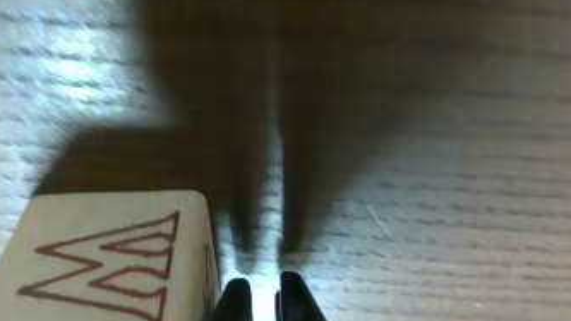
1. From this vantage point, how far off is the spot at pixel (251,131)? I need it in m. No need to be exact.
Approximately 0.08 metres.
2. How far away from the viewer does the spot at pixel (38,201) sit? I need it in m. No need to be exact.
Maybe 0.09 metres.
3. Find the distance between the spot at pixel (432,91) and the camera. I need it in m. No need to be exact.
About 0.08 metres from the camera.
